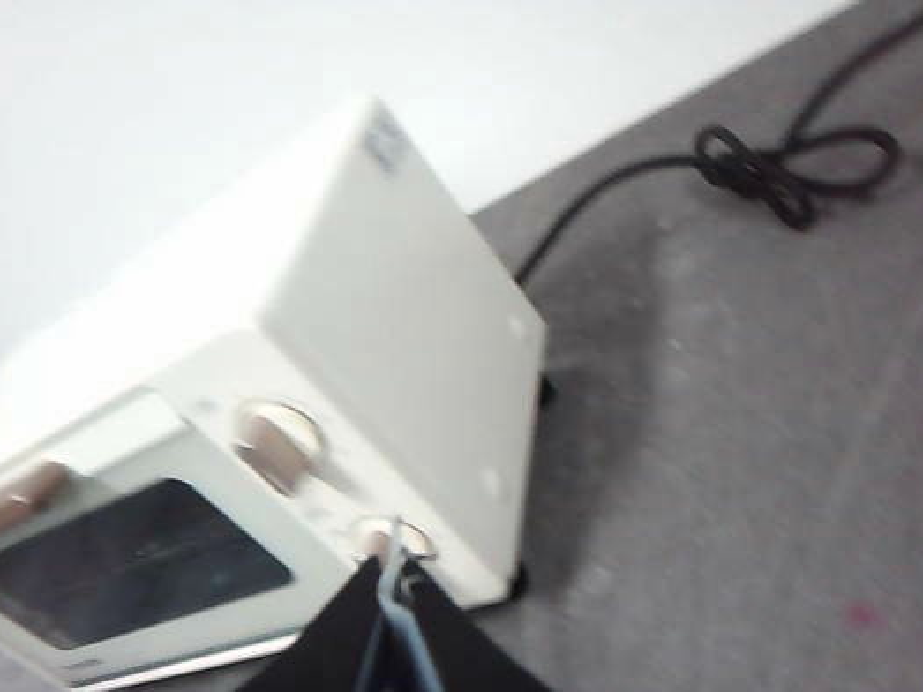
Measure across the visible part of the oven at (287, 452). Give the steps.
True size ≈ 39.0 cm
Edges: (12, 656), (514, 284)
Size in pixels = √((514 − 12)² + (656 − 284)²) = 625 px
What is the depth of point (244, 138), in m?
0.79
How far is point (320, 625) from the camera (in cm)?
10.1
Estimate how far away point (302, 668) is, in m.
0.09
